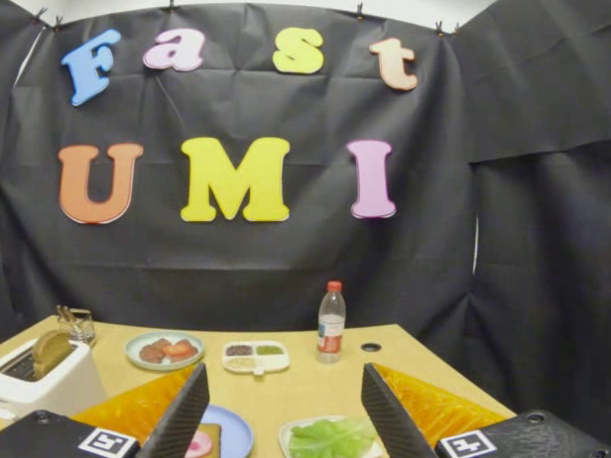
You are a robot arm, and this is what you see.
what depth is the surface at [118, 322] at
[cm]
90.9 centimeters
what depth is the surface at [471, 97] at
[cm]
104.4 centimeters
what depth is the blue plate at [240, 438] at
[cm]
38.8 centimeters
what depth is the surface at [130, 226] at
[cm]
93.3 centimeters
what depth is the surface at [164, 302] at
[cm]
95.3 centimeters
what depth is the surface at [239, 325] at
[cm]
100.9 centimeters
